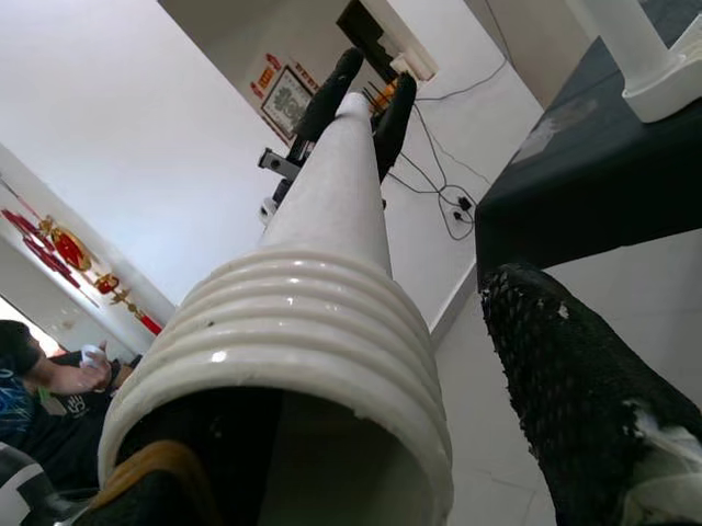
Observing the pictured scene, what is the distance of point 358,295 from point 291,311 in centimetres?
1.3

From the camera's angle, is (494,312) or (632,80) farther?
(632,80)

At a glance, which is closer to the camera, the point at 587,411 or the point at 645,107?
the point at 587,411

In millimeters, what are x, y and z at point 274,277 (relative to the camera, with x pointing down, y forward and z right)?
(4, 78, -13)

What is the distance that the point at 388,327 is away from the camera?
7.8cm

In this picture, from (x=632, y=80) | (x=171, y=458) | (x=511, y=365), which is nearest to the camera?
(x=171, y=458)

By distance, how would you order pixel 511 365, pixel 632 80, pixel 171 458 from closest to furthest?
pixel 171 458 → pixel 511 365 → pixel 632 80

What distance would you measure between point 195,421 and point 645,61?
0.475 metres

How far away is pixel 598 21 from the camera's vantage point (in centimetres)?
38.8

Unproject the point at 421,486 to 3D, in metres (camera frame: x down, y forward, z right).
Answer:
(0.038, 0.073, 0.012)

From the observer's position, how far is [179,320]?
7.8 centimetres

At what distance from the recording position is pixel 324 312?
7.3 cm

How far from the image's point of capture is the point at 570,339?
6.9 cm

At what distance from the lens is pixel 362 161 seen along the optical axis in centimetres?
19.4

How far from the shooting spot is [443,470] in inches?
2.63

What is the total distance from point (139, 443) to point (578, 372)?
6.6 centimetres

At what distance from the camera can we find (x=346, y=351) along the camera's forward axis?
0.069 m

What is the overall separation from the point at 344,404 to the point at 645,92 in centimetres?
46.7

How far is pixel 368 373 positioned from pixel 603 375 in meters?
0.034

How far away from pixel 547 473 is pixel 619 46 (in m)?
0.444

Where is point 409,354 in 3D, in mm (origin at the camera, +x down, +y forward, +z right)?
(17, 75, 10)

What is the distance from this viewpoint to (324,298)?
0.250ft

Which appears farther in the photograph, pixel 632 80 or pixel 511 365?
pixel 632 80
